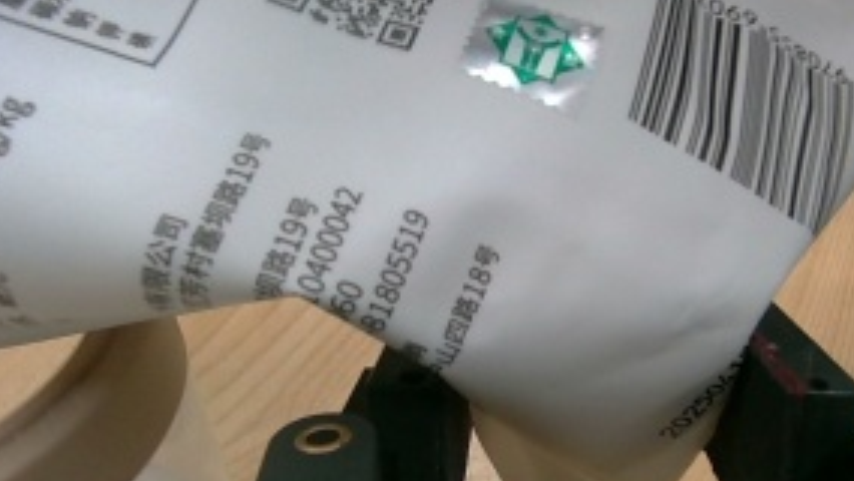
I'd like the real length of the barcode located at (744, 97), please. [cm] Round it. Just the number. 3
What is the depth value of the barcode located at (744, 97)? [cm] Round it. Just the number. 8
